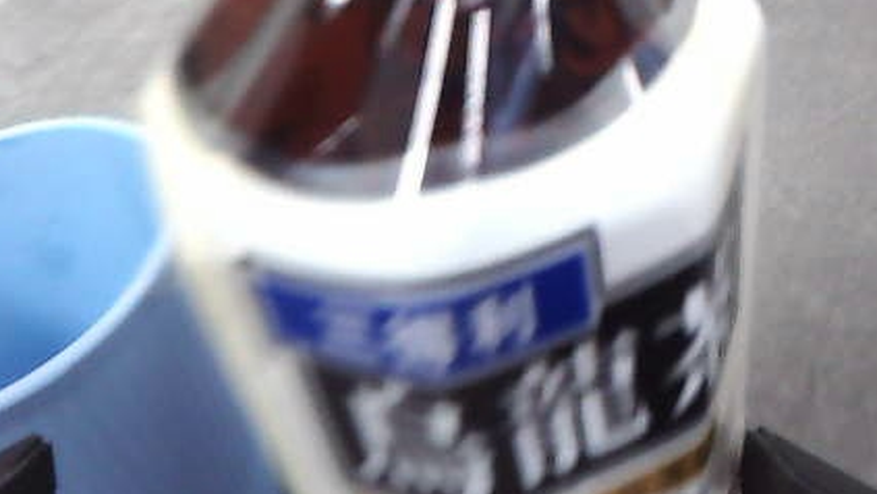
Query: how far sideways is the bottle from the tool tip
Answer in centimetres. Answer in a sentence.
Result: The lateral shift required before the jaws line up with the bottle is 0.4 cm to the right.
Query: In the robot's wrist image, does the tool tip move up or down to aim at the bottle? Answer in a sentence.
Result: To face the bottle head-on, the arm should shift in its camera frame up.
